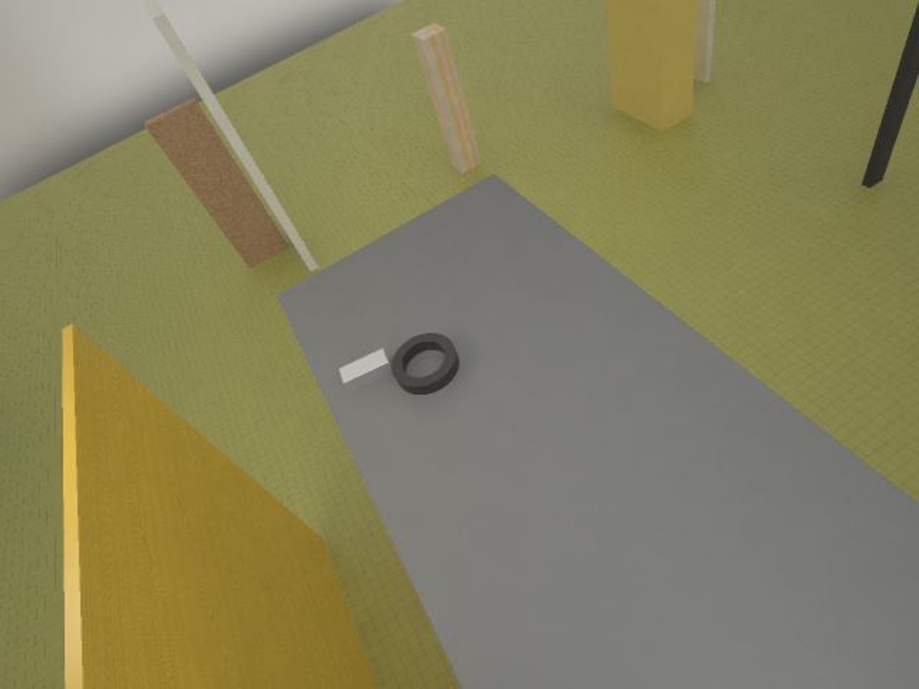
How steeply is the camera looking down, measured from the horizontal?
48 deg

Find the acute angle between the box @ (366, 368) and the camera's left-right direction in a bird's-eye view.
21 deg

